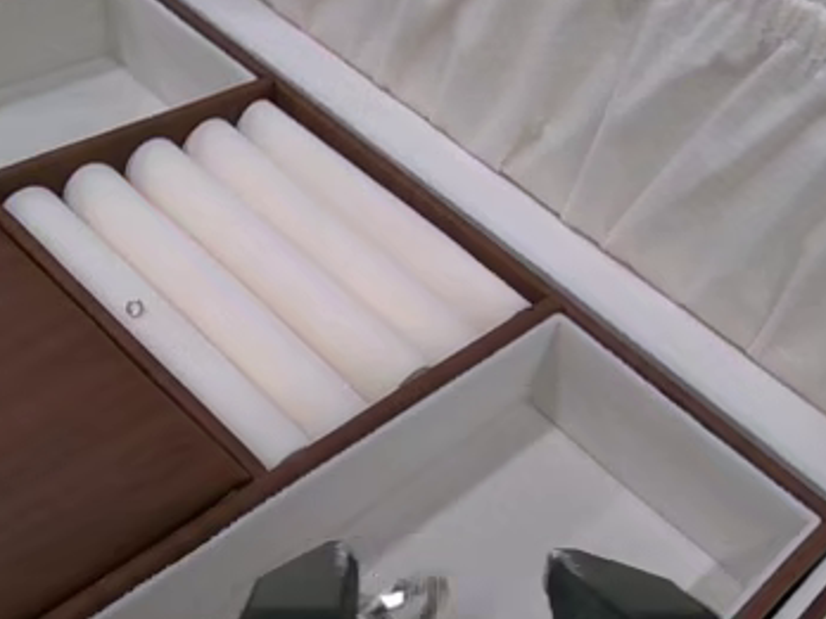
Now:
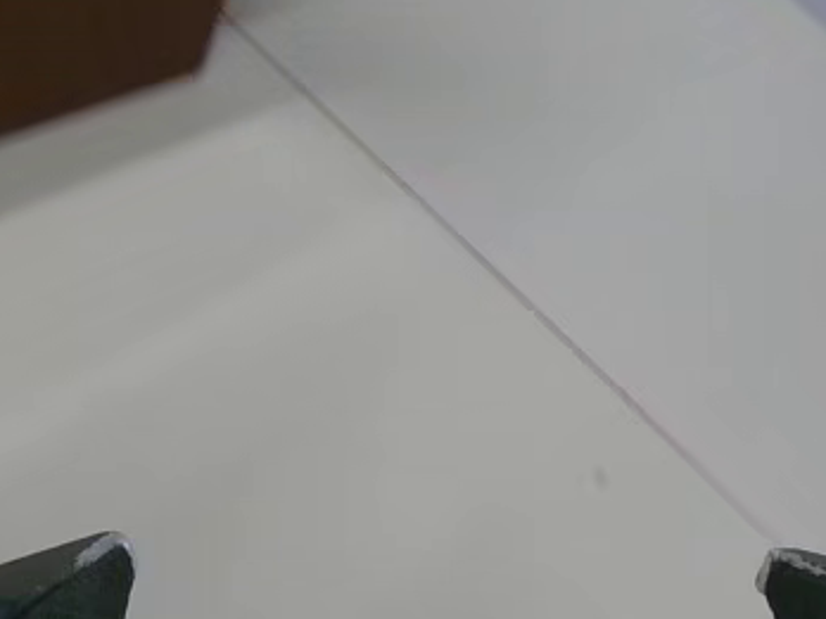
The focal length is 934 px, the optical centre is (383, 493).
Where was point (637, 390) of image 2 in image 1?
out of view
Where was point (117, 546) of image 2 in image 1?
on the gripper
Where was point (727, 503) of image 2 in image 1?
out of view
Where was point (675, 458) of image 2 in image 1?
out of view
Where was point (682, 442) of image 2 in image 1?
out of view
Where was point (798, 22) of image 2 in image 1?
out of view
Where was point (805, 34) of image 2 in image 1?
out of view
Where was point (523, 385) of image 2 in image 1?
out of view
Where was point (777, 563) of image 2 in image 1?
on the gripper
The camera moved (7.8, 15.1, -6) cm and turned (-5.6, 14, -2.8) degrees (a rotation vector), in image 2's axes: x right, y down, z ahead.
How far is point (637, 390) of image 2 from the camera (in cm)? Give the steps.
In image 1: out of view, so can't triangulate
Estimated depth: about 27.5 cm
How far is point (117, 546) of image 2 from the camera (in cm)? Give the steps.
In image 1: it moves with the camera, so can't triangulate
Estimated depth: about 9.5 cm
